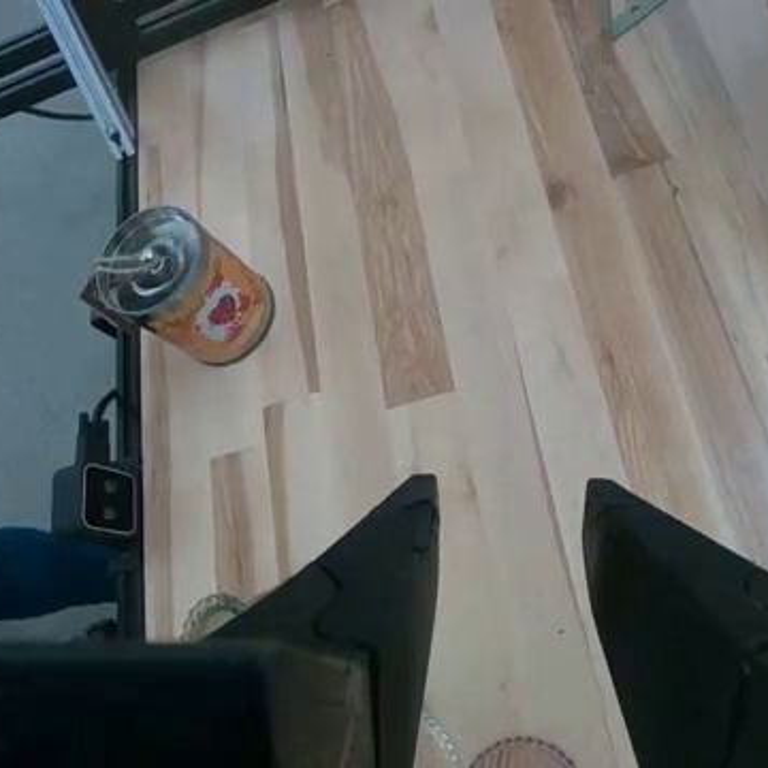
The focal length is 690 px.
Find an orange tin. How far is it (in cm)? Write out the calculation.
Position in the image: (178, 284)
Opposite edges: (111, 238), (265, 329)
Size in pixels = √((265 − 111)² + (329 − 238)²) = 179 px
True size ≈ 11.2 cm
Distance = focal length × true size ÷ size in pixels = 690 × 11.2 ÷ 179 = 43.2 cm
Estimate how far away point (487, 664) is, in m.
0.378
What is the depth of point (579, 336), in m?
0.426
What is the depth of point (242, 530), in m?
0.446
